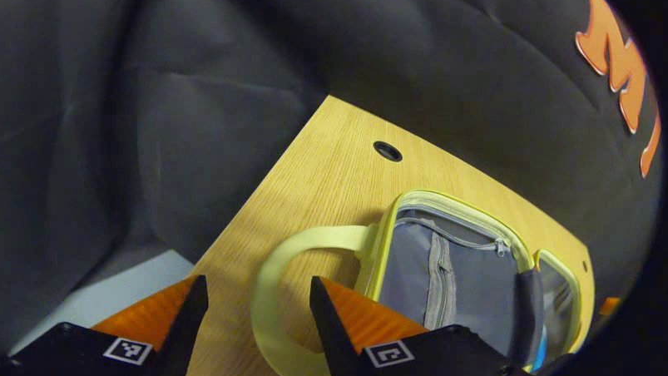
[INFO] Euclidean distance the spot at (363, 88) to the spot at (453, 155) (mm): 274
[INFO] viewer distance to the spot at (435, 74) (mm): 448
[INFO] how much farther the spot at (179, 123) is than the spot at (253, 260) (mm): 265
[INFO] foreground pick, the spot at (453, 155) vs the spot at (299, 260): spot at (299, 260)
